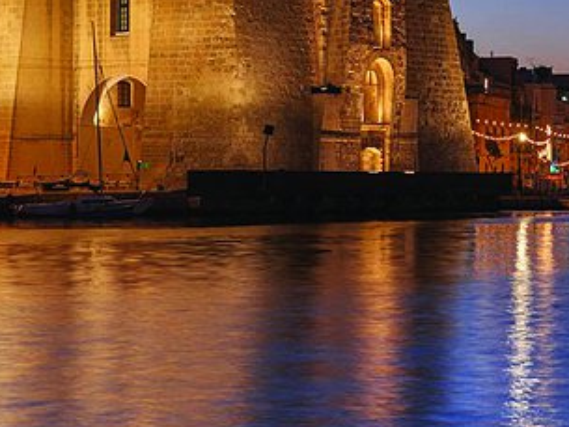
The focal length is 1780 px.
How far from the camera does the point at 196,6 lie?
207ft

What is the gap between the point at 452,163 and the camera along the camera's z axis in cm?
7382

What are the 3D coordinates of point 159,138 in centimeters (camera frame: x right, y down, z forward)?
(-448, -268, 6374)

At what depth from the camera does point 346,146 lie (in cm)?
6745

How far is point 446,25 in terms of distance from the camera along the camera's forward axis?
241 feet

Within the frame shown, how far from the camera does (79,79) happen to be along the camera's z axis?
6662 centimetres

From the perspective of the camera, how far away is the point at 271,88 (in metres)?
64.4

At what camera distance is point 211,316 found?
21.6 m

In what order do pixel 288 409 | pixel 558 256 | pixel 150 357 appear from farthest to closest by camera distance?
pixel 558 256
pixel 150 357
pixel 288 409

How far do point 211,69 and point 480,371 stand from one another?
1864 inches

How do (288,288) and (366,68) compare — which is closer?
(288,288)

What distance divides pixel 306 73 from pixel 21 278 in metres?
39.0

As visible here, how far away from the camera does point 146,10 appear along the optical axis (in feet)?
213

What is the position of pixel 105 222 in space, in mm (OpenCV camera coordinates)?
(-5477, 287, 54361)

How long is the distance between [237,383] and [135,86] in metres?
54.9

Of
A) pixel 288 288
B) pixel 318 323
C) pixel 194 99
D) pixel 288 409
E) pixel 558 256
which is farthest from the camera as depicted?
pixel 194 99

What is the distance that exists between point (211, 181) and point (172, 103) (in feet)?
13.4

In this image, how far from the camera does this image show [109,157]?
67233 millimetres

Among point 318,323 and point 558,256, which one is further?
point 558,256

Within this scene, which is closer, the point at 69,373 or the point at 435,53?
the point at 69,373

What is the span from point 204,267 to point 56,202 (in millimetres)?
24282

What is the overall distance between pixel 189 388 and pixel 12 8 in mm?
51388

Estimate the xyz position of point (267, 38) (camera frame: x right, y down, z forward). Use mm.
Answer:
(-606, -6353, 64399)
